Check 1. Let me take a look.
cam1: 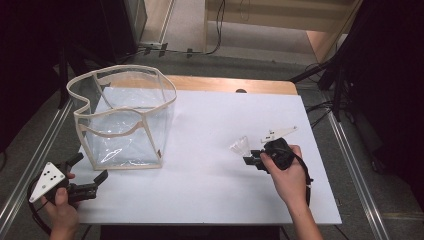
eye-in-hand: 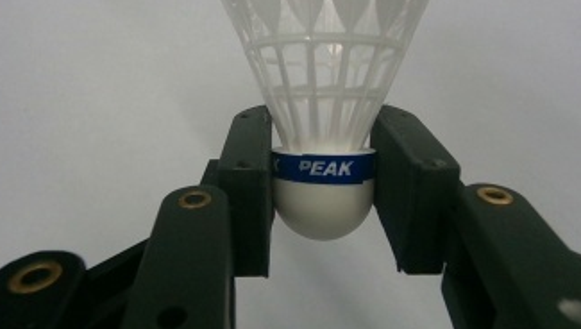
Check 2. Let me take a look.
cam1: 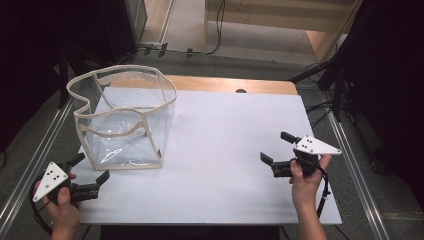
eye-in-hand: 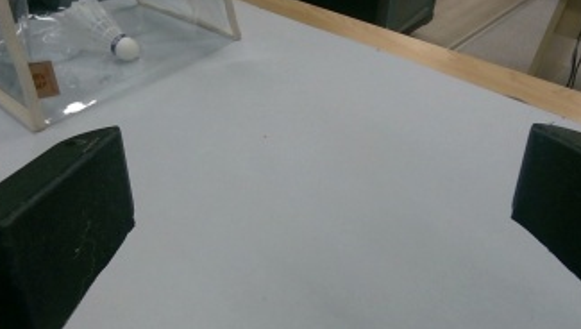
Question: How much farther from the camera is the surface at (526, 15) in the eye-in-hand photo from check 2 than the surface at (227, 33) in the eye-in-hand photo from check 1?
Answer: 1959 millimetres.

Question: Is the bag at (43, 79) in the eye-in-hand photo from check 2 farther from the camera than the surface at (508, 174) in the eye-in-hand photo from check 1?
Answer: Yes.

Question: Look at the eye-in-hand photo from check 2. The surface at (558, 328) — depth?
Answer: 209 millimetres.

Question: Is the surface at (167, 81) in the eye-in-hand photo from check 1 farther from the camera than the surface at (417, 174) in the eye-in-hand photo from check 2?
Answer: No.

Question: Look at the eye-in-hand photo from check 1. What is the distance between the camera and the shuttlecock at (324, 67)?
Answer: 82 millimetres.

